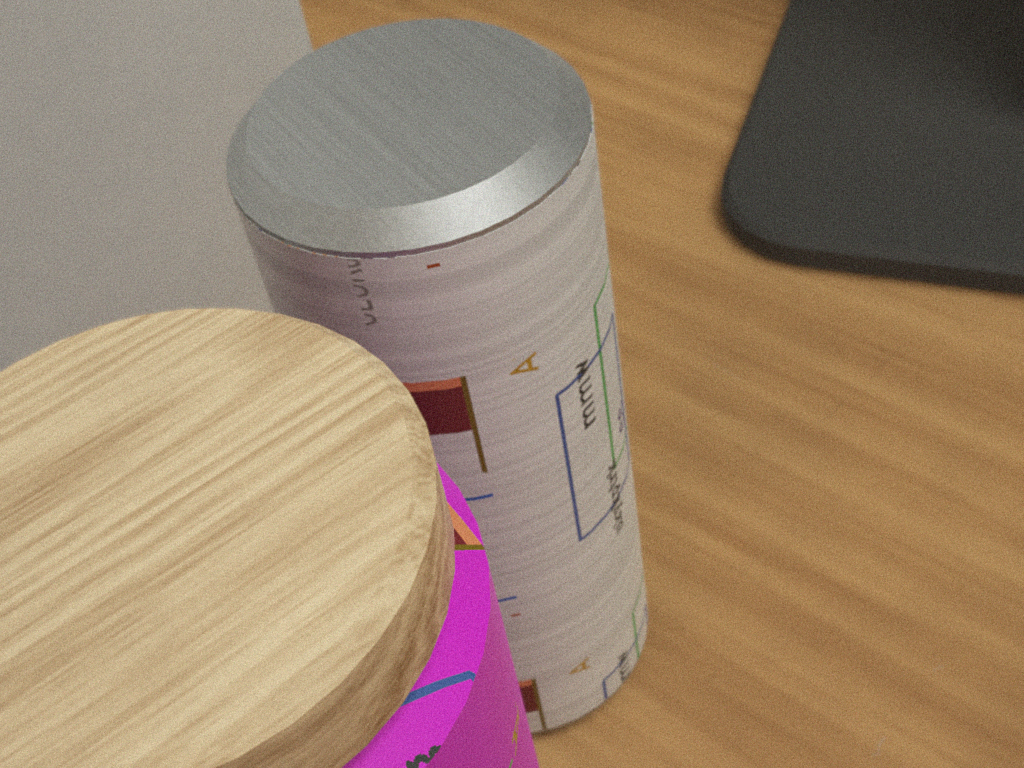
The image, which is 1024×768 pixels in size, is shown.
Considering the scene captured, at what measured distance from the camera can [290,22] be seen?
306 millimetres

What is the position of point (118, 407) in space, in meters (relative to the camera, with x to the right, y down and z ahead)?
(-0.041, 0.002, 0.143)

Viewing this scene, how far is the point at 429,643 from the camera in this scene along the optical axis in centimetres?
13.1

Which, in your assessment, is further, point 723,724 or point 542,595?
point 723,724

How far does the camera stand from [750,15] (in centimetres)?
43.7

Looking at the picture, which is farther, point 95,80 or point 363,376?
point 95,80

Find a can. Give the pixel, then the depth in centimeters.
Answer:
(473, 306), 18.5 centimeters

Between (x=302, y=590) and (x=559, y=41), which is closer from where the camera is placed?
(x=302, y=590)

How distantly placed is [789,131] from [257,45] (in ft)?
0.499

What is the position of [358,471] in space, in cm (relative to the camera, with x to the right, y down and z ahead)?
(-1.5, 0.9, 13.2)

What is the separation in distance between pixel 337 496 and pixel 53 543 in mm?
28

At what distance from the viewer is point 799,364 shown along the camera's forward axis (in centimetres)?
33.0

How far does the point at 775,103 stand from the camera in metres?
0.386

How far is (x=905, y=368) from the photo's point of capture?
324 millimetres

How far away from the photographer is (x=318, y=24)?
46.9cm

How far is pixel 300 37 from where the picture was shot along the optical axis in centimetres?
31.4

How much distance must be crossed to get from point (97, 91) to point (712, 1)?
229 mm

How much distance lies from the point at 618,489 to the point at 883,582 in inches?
3.15
